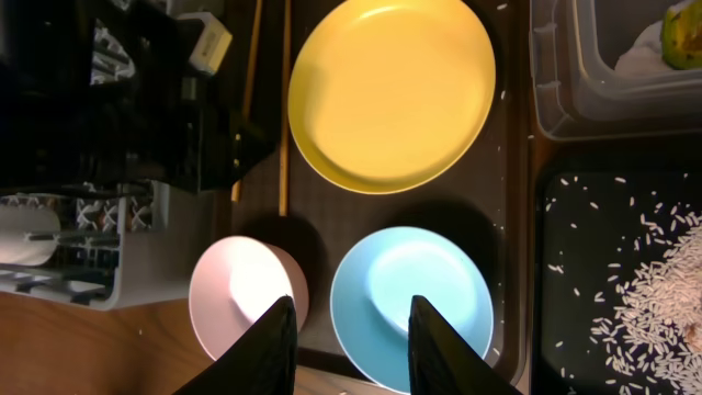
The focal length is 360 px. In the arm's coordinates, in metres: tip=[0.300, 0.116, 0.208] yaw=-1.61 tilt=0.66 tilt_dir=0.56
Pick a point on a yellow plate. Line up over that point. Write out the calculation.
Yellow plate: pixel (393, 77)
Where the gripper would land: (454, 265)
Gap right in the picture ~ -0.050 m
Gap up in the picture ~ 0.165 m
Picture right, in the arm's axes = (cos(yaw), sin(yaw)) = (cos(-1.61), sin(-1.61)) = (-0.039, -0.999)
Picture up, in the arm's axes = (-sin(yaw), cos(yaw)) = (0.999, -0.039)
Move = gap right * picture right + gap up * picture up = -0.050 * (-0.039, -0.999) + 0.165 * (0.999, -0.039) = (0.167, 0.044) m
New position = tip + move = (0.300, 0.116) + (0.167, 0.044) = (0.467, 0.160) m
Distance to move = sqrt(0.167**2 + 0.044**2) = 0.173 m
Lined up before the move (within 0.02 m)? 0.173 >= 0.02, so no
